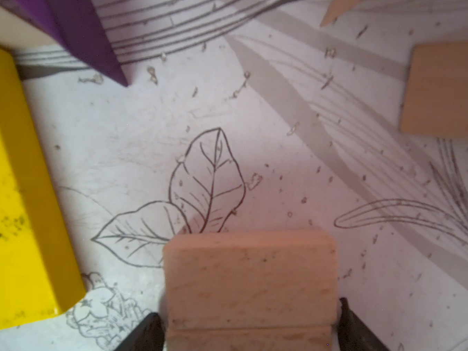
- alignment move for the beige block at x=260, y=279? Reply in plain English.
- The sideways and vertical offset from the gripper's axis to the beige block at x=260, y=279 is 0.3 cm right and 2.7 cm up.
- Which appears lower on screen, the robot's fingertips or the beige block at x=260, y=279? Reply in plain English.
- The robot's fingertips are lower in the picture.
